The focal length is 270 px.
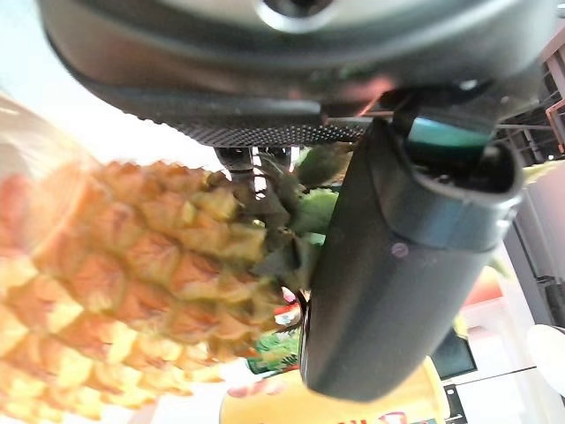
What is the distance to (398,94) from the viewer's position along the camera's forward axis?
0.052 meters

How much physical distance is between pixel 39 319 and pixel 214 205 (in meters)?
0.047

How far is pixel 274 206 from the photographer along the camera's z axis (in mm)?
87

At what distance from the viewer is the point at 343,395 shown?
7.9cm

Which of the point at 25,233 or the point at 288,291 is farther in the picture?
the point at 288,291

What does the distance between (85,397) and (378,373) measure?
2.86 inches

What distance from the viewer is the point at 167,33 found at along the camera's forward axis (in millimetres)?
40

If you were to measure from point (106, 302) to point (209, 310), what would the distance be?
25 millimetres

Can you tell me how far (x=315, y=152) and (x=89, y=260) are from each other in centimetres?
7.2

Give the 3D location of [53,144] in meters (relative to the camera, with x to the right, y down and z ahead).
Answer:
(-0.096, -0.032, 0.106)

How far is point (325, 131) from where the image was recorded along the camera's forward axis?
0.229ft

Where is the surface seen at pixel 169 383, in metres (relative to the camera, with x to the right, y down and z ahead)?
(-0.035, 0.044, 0.076)

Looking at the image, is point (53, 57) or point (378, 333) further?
point (53, 57)

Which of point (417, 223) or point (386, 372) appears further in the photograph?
point (386, 372)

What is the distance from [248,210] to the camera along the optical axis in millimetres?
87

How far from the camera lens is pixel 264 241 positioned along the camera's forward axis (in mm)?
84

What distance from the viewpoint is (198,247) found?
0.065m

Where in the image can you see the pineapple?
[131, 255]
